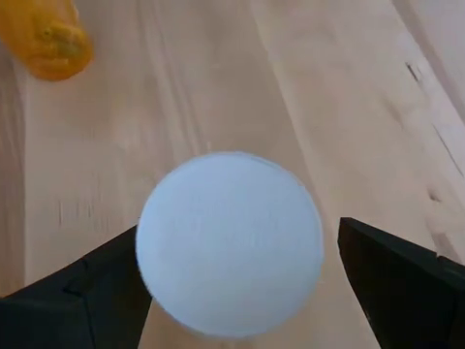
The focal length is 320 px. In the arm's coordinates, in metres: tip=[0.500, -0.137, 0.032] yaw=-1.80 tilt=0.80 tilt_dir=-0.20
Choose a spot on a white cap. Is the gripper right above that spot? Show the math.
White cap: at (230, 237)
Spot straight below the gripper: (255, 228)
Gap right in the image ≈ -0.008 m
Gap up in the image ≈ -0.012 m
Image right, in the arm's axes = (cos(yaw), sin(yaw)) = (cos(-1.80), sin(-1.80)) = (-0.227, -0.974)
Image up, in the arm's axes = (-sin(yaw), cos(yaw)) = (0.974, -0.227)
Move = gap right · image right + gap up · image up = -0.008 · (-0.227, -0.974) + (-0.012) · (0.974, -0.227) = (-0.010, 0.011) m
New position = tip + move = (0.500, -0.137) + (-0.010, 0.011) = (0.490, -0.126) m
Length of the move = √((-0.010)² + 0.011²) = 0.015 m
Lined up (within 0.02 m)? 0.015 < 0.02, so yes
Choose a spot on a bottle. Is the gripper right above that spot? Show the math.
Bottle: at (36, 25)
Spot straight below the gripper: (255, 228)
Gap right in the image ≈ -0.096 m
Gap up in the image ≈ 0.090 m
Image right, in the arm's axes = (cos(yaw), sin(yaw)) = (cos(-1.80), sin(-1.80)) = (-0.227, -0.974)
Image up, in the arm's axes = (-sin(yaw), cos(yaw)) = (0.974, -0.227)
Move = gap right · image right + gap up · image up = -0.096 · (-0.227, -0.974) + 0.090 · (0.974, -0.227) = (0.109, 0.073) m
New position = tip + move = (0.500, -0.137) + (0.109, 0.073) = (0.609, -0.064) m
Length of the move = √(0.109² + 0.073²) = 0.131 m
Lined up (within 0.02 m)? 0.131 ≥ 0.02, so no
